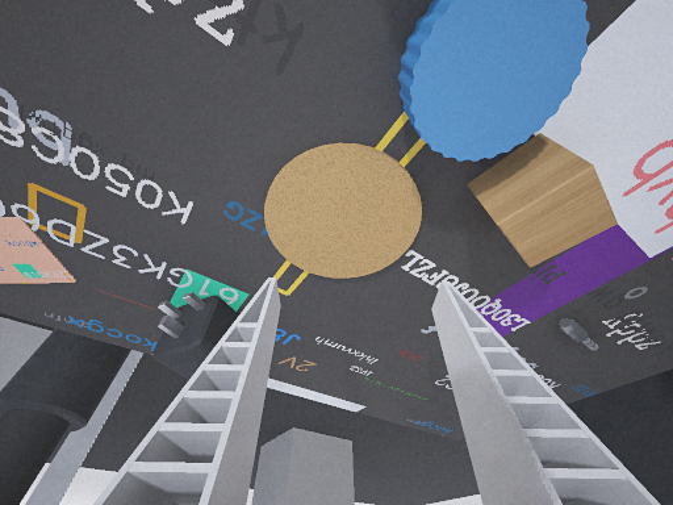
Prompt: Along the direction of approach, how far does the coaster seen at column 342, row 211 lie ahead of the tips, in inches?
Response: About 2.2 inches along the axis.

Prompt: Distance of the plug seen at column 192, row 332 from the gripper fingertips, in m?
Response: roughly 0.127 metres

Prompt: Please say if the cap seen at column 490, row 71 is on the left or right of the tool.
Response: right

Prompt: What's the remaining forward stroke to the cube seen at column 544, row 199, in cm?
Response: The cube seen at column 544, row 199: 2.4 centimetres.

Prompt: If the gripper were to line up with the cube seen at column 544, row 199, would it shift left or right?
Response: Right, that's it.

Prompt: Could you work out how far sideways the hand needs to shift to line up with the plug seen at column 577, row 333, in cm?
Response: 17.9 centimetres to the right.

